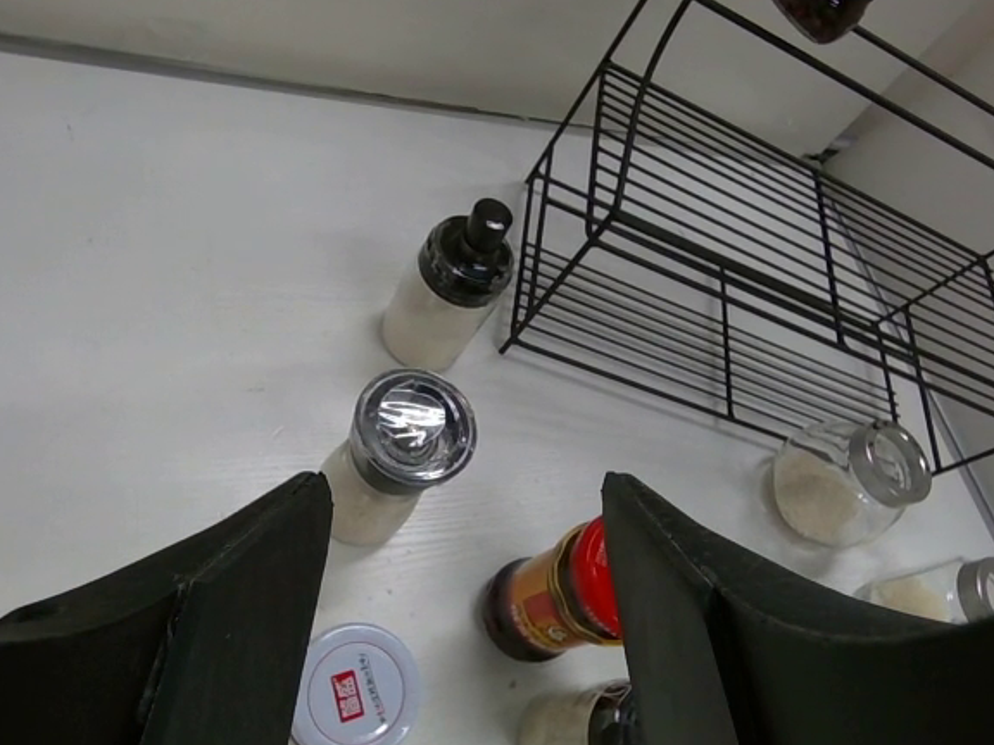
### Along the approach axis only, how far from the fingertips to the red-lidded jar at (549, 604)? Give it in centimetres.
Close to 6 centimetres.

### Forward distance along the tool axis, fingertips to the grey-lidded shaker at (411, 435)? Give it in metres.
That'd be 0.11 metres.

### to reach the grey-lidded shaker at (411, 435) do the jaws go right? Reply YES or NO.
NO

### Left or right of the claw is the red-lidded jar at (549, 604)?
Right, judging by the image.

